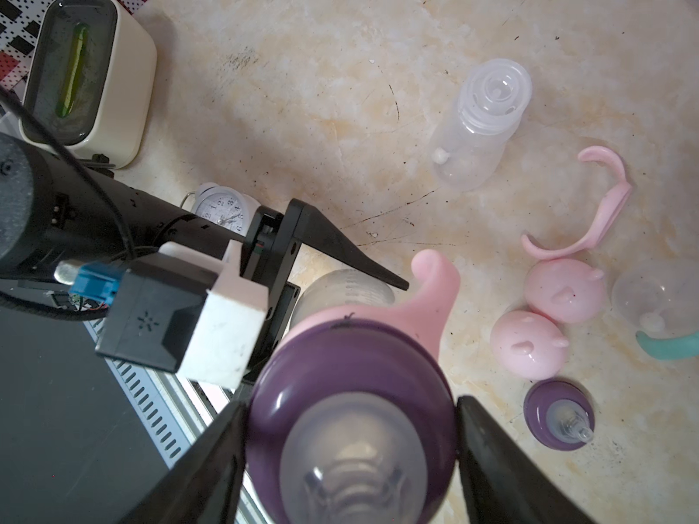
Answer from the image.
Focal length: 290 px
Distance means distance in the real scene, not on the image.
The vector from the point at (655, 489) to the point at (497, 55) has a length of 49.6 cm.
Relative to the camera, the point at (165, 312) sits at a depth of 9.9 cm.
Checking the point at (655, 489) against the point at (478, 449), the one with less depth is the point at (478, 449).
Looking through the camera, the point at (51, 77) is about 37.0 cm away.
The camera sees the point at (12, 381) at a depth of 41.4 cm.
The 3D distance between the point at (670, 108) and the point at (478, 449) comes to 49.7 cm.
